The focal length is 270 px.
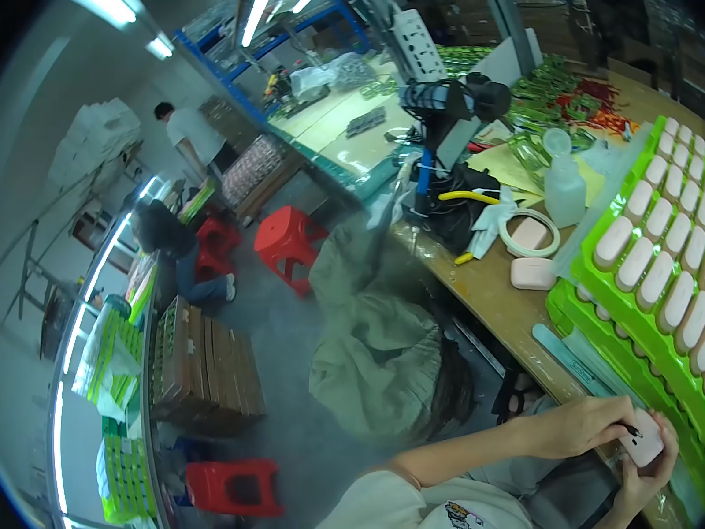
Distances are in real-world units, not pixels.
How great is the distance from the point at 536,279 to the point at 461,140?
221mm

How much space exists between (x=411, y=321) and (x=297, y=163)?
135.9 centimetres

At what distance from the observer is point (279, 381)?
151.9 cm

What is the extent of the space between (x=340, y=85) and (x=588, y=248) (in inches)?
51.12

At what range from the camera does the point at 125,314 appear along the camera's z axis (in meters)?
1.328

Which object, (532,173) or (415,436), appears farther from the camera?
(415,436)

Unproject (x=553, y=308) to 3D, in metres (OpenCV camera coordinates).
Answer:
(0.237, 0.050, 0.254)

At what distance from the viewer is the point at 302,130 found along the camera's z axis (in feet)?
3.819

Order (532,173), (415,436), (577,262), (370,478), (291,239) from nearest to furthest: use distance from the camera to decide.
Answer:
(577,262)
(370,478)
(532,173)
(415,436)
(291,239)

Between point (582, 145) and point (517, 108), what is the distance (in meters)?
0.179

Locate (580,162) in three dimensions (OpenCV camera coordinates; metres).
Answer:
(0.409, -0.190, 0.335)

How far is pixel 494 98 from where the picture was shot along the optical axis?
29.7 centimetres

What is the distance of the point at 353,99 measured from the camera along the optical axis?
1.056 metres

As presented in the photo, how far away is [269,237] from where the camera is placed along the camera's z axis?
146.9cm

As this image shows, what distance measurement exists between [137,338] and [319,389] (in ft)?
4.423

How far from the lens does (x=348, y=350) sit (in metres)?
0.822

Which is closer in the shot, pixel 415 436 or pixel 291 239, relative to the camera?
pixel 415 436

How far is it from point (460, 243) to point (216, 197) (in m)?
4.146

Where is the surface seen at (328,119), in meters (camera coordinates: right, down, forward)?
(-0.111, -0.641, 1.075)

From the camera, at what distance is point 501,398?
647mm

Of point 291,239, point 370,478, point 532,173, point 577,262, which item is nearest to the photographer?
point 577,262

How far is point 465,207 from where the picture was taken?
36.6 cm
